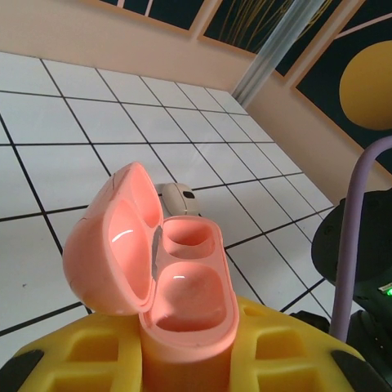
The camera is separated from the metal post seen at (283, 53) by 811mm.
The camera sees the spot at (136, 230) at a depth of 76mm.
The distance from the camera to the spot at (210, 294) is 76mm.
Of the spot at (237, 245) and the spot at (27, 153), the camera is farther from the spot at (237, 245).
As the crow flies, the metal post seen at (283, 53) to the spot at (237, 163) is 384mm.
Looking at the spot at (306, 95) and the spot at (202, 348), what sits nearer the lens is the spot at (202, 348).
